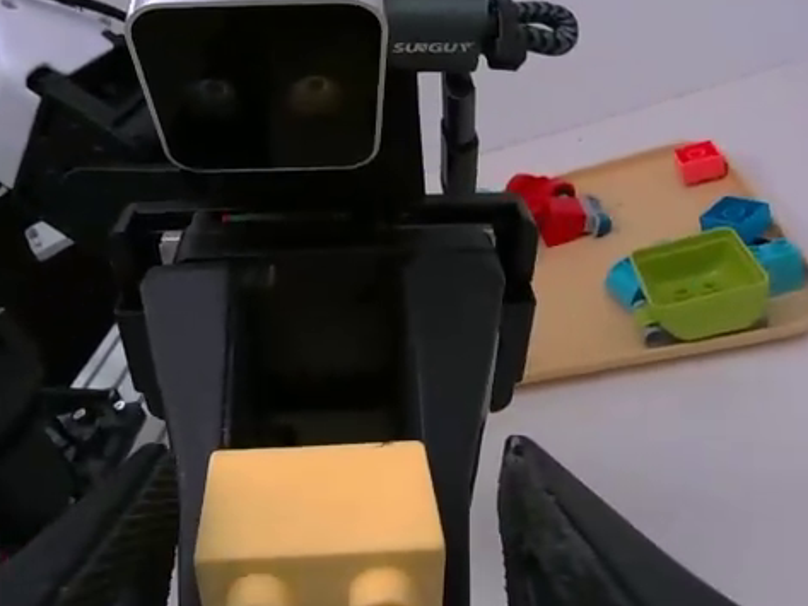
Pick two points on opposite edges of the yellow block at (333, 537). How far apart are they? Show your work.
Real size ≈ 3.2 cm
Opposite edges: (199, 537), (443, 537)
Size in pixels = 443 - 199 = 244 px
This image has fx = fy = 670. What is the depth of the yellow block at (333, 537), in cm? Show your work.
Depth = focal length * real size / size in pixels = 670 * 3.2 / 244 = 8.8 cm
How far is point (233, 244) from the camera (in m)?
0.15
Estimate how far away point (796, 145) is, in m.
0.56
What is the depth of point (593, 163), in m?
0.67
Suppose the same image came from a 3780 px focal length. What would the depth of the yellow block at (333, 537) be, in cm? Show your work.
Depth = focal length * real size / size in pixels = 3780 * 3.2 / 244 = 49.6 cm
